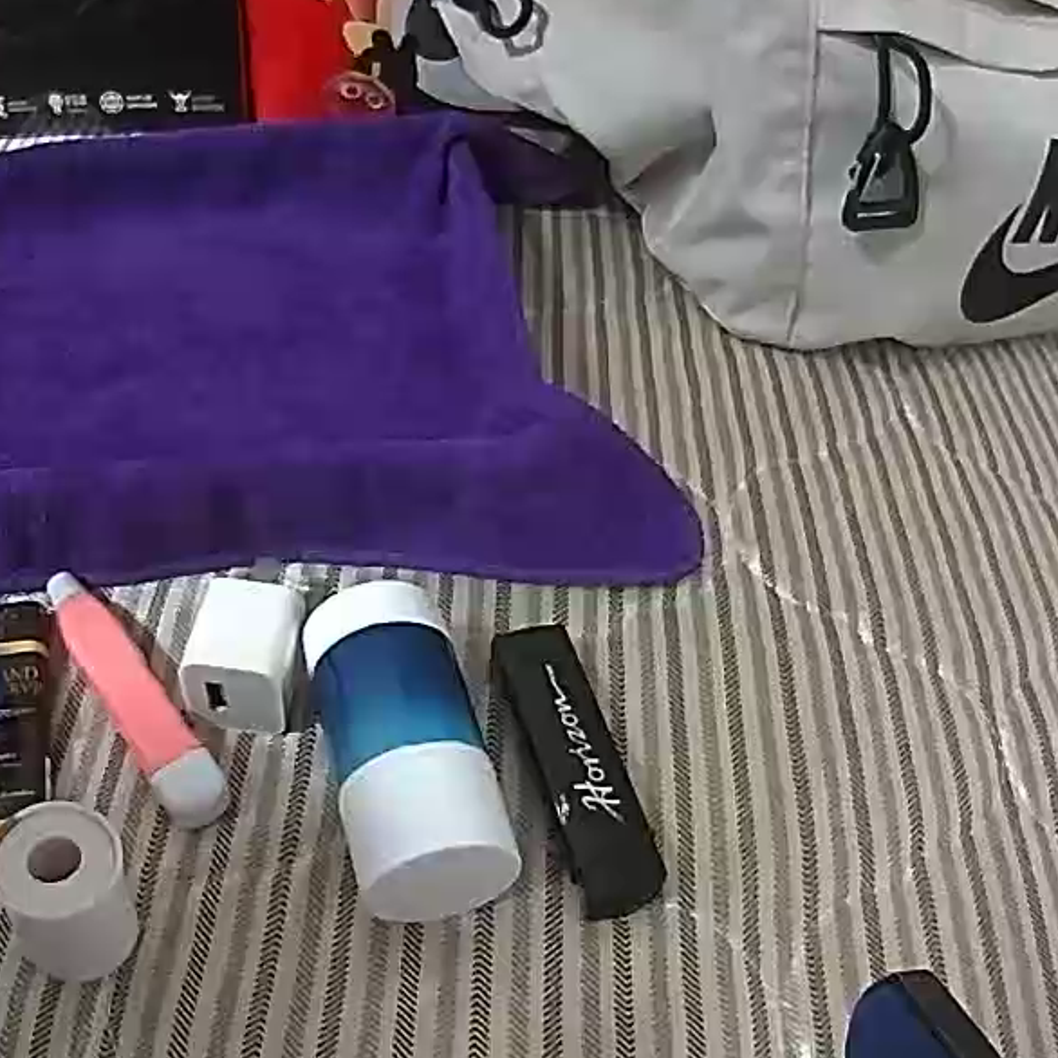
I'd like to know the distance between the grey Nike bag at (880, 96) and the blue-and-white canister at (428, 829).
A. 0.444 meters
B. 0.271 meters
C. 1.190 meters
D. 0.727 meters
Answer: B
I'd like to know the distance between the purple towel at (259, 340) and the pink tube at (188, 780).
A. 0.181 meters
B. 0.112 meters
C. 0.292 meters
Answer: A
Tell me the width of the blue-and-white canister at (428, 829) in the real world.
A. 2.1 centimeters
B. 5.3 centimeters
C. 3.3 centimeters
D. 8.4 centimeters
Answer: C
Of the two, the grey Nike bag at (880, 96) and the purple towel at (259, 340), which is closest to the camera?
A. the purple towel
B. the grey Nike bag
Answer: B
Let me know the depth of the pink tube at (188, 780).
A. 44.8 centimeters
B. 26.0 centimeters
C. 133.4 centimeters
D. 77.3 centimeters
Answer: B
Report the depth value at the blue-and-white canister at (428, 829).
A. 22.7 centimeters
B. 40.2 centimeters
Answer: A
